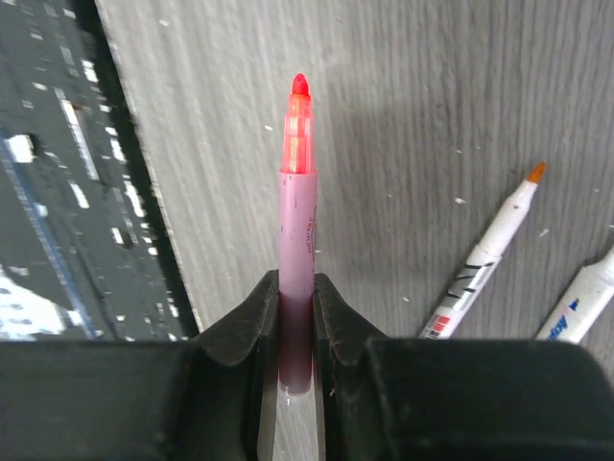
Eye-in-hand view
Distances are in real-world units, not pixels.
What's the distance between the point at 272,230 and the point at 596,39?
5.0 inches.
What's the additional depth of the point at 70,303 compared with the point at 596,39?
3.9 inches.
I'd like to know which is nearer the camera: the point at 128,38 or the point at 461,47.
The point at 461,47.
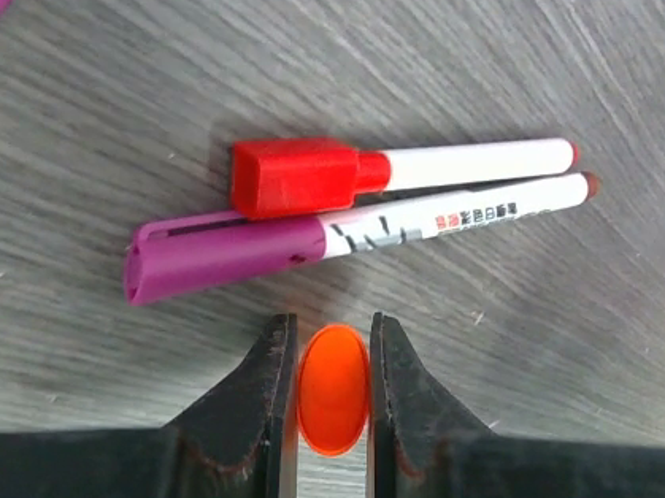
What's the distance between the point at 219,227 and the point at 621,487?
4.0 inches.
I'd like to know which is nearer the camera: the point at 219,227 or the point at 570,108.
The point at 219,227.
